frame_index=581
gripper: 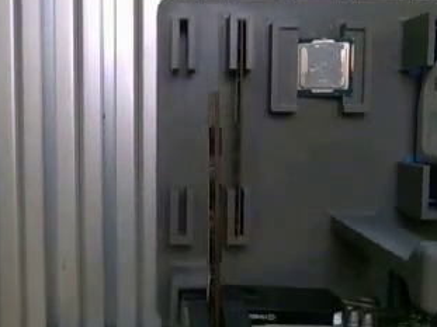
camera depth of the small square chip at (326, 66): 36 cm.
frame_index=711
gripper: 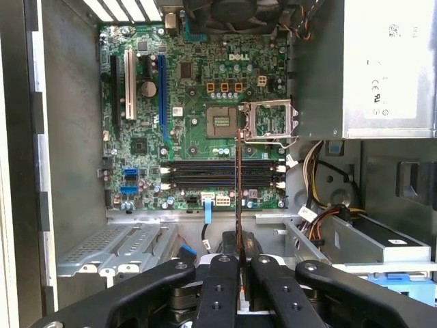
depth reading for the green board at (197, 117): 36 cm.
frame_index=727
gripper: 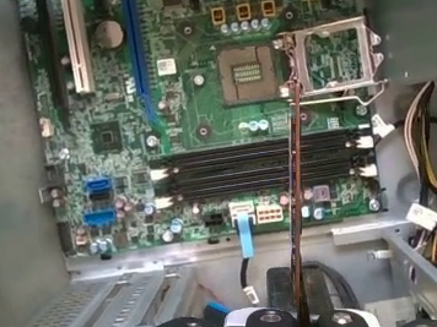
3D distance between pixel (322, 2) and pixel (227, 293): 23 cm.
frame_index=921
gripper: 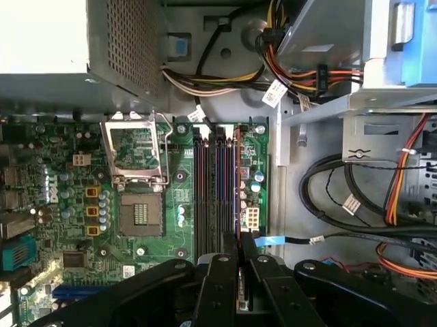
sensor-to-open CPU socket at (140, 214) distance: 25 cm.
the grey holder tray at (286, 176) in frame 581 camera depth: 37 cm.
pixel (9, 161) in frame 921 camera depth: 23 cm.
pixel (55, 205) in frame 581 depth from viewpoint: 36 cm.
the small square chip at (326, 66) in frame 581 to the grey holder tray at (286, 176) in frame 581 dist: 7 cm.
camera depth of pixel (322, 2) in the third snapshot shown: 35 cm.
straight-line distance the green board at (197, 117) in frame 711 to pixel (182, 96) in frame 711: 3 cm.
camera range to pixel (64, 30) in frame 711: 27 cm.
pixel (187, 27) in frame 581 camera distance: 35 cm.
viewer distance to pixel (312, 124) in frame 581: 37 cm.
